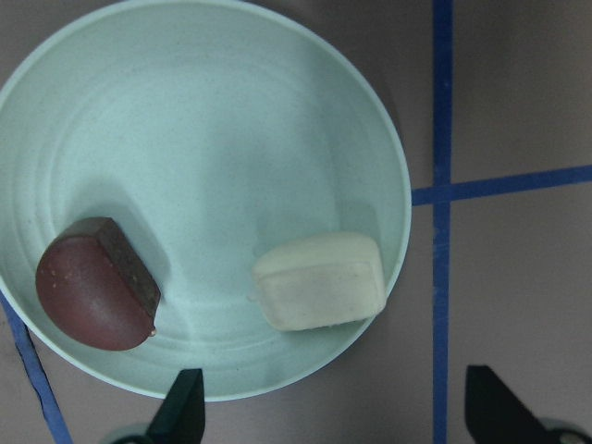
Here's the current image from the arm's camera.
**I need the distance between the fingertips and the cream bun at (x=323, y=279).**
The cream bun at (x=323, y=279) is 4.9cm away.

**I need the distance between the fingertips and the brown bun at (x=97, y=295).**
The brown bun at (x=97, y=295) is 11.0cm away.

